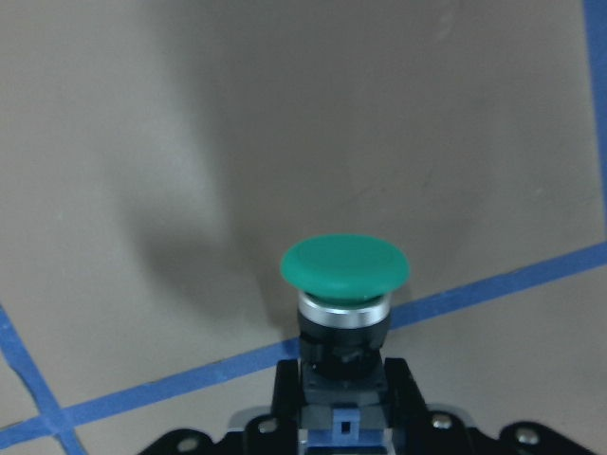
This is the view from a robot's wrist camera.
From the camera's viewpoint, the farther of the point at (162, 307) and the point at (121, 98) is the point at (162, 307).
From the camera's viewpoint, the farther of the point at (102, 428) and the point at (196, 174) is the point at (102, 428).
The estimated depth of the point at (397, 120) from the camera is 156 mm.
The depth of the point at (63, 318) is 171 mm.
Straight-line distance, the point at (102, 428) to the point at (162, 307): 64 mm.
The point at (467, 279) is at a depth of 176 mm.
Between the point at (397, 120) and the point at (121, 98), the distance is 95 mm.
